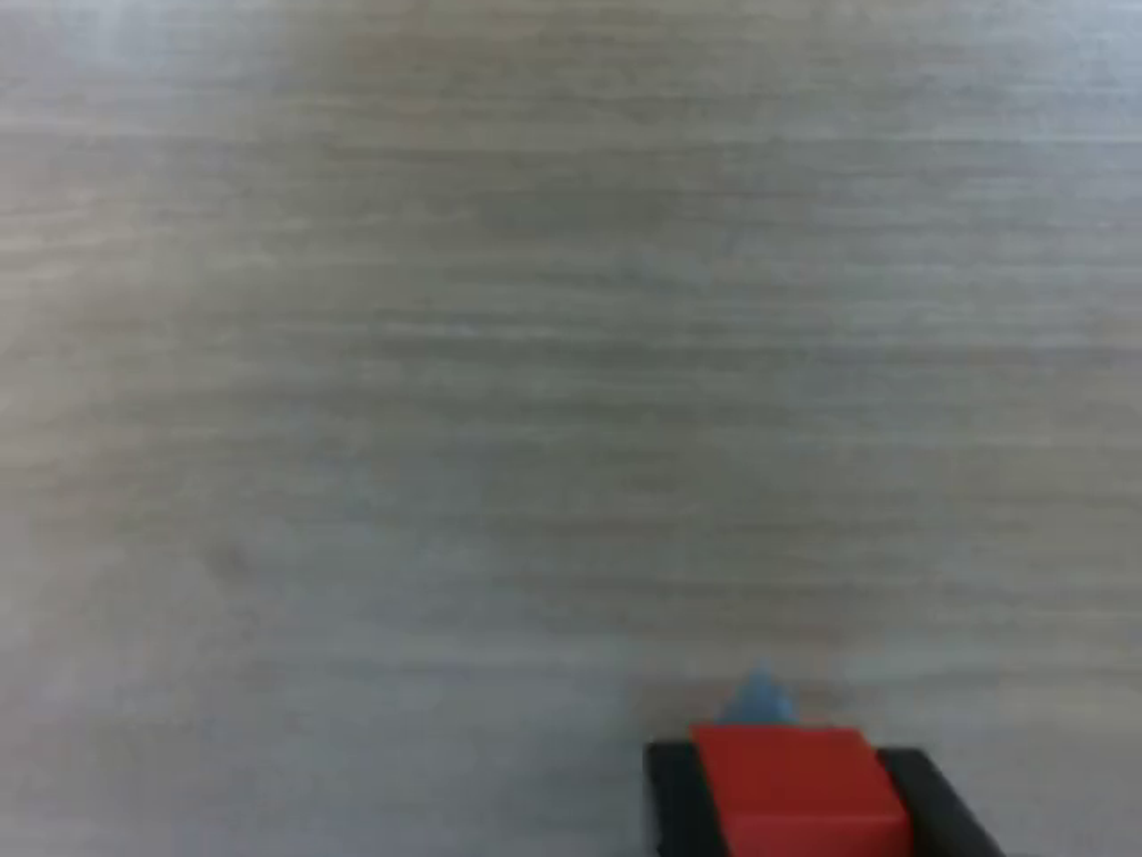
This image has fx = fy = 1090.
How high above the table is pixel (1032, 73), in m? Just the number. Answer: 0.000
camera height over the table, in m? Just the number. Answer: 0.163
